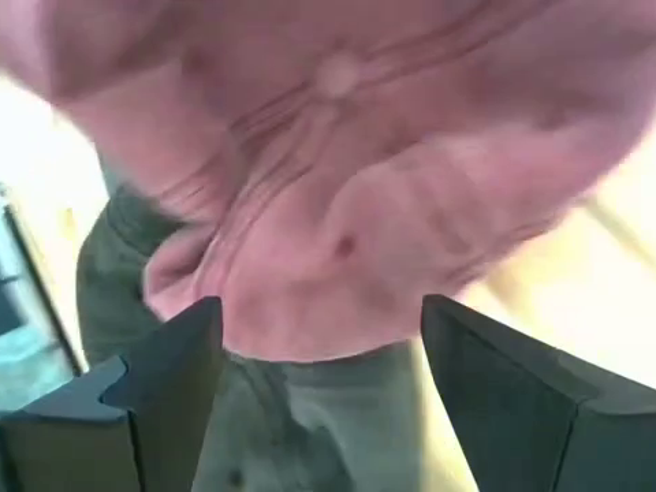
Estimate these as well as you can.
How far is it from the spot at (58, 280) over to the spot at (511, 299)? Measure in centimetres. My estimate is 37.3 cm.
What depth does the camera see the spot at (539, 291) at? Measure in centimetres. Looks like 17.1 cm.
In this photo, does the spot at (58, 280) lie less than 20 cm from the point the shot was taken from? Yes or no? No
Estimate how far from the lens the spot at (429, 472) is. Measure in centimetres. Approximately 20.3 cm.
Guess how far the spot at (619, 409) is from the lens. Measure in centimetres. Estimated at 5.9 cm.
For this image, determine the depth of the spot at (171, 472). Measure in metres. Roughly 0.073 m from the viewpoint.
